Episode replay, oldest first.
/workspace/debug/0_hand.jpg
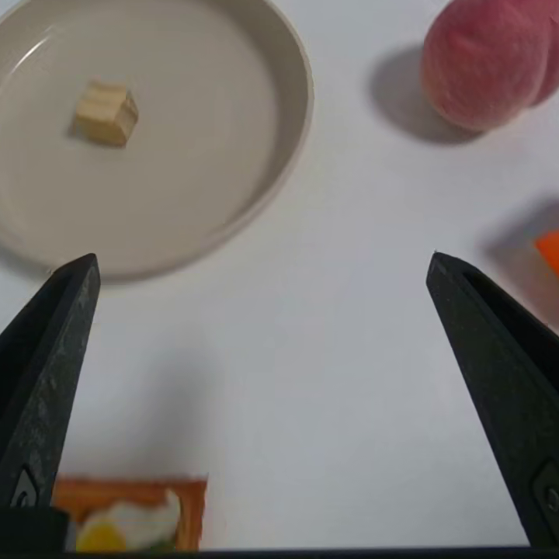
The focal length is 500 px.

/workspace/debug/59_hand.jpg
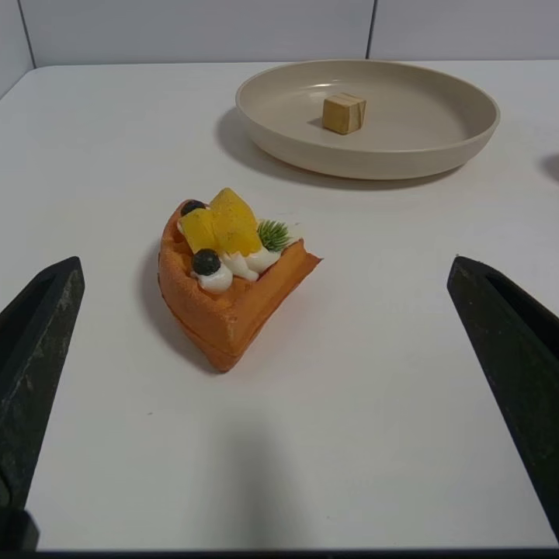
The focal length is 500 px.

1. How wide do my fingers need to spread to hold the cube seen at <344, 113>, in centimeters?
3.5 centimeters
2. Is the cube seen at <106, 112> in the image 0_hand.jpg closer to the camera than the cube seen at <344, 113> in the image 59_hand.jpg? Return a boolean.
True
